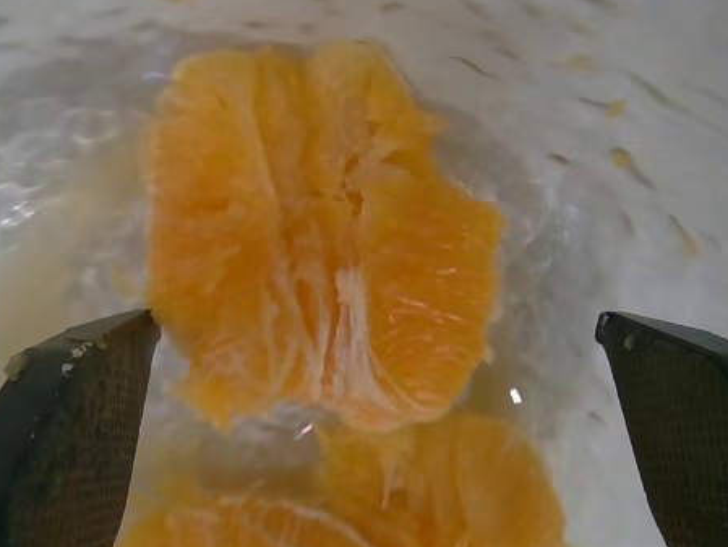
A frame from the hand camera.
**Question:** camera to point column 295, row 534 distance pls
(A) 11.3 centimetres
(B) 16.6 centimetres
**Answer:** (A) 11.3 centimetres

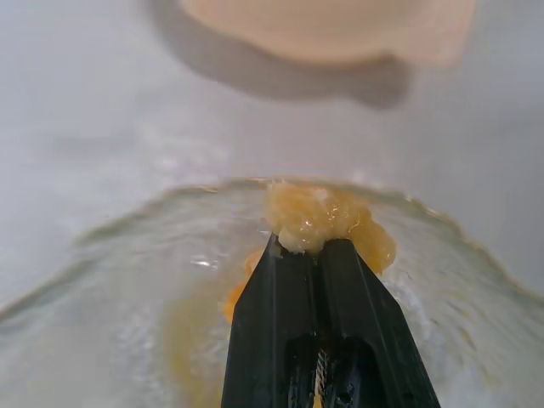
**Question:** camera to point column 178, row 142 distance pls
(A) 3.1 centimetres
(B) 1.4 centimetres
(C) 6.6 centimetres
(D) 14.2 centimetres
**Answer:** (D) 14.2 centimetres

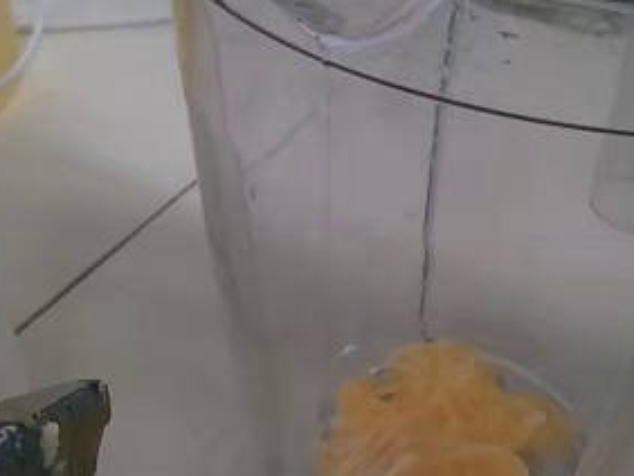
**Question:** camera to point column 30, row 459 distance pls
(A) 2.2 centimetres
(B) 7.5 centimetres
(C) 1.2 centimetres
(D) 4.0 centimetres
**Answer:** (B) 7.5 centimetres

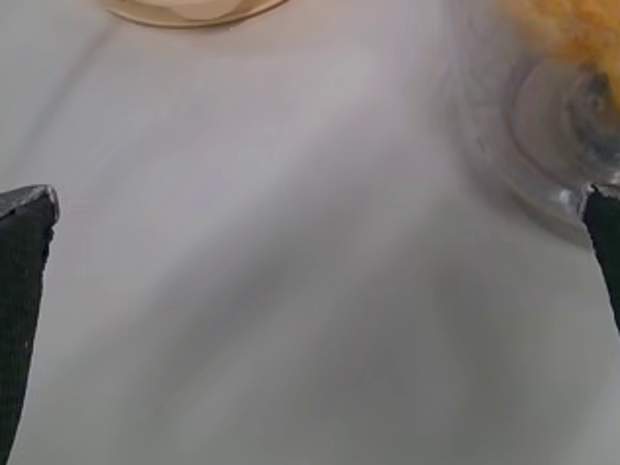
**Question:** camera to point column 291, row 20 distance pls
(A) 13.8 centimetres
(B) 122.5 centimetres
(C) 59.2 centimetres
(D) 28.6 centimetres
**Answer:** (D) 28.6 centimetres

